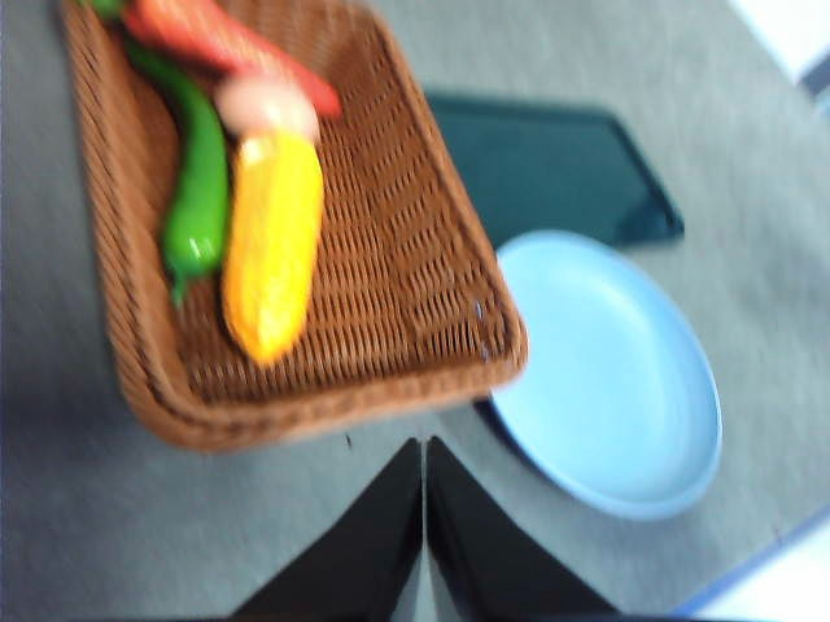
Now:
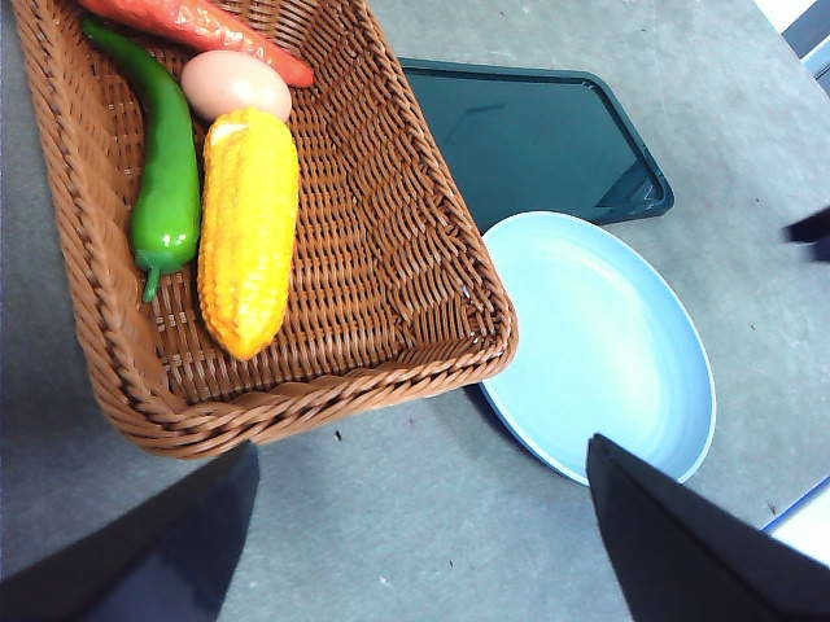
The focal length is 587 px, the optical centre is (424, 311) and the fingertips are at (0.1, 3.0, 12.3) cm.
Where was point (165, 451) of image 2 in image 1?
[184, 444]
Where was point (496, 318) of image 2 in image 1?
[506, 331]
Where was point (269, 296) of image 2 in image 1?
[289, 305]
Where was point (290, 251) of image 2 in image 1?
[310, 264]
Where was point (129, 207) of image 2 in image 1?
[160, 217]
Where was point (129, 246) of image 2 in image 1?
[159, 253]
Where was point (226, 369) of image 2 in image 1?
[244, 373]
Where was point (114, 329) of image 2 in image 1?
[143, 327]
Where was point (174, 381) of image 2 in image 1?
[194, 382]
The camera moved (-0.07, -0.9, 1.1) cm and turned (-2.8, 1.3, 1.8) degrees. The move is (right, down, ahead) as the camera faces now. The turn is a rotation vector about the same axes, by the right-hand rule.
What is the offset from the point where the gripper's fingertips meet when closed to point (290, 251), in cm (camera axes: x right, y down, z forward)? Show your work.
Same point in image 1: (310, 264)
Lens distortion: small, but the point shifts too little to triangulate reliably
Estimated depth: about 28.7 cm
Right of the camera = (x - centre x) * depth / focal length = (290 - 424) * 28.7 / 587 = -6.6 cm
Down from the camera = (y - centre y) * depth / focal length = (251 - 311) * 28.7 / 587 = -2.9 cm
From the fingertips = (right, down, depth) - fingertips = (-6.6, -2.9, 28.7) - (0.1, 3.0, 12.3) = (-6.7, -5.9, 16.4) cm
Would closing now pinch that exact spot? no
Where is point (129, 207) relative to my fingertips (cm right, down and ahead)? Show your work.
Same point in image 1: (160, 217)
Lens distortion: small, but the point shifts too little to triangulate reliably
Estimated depth: about 30.0 cm
Right of the camera = (x - centre x) * depth / focal length = (129 - 424) * 30.0 / 587 = -15.1 cm
Down from the camera = (y - centre y) * depth / focal length = (207 - 311) * 30.0 / 587 = -5.3 cm
From the fingertips = (right, down, depth) - fingertips = (-15.1, -5.3, 30.0) - (0.1, 3.0, 12.3) = (-15.2, -8.3, 17.7) cm
Would closing now pinch that exact spot? no
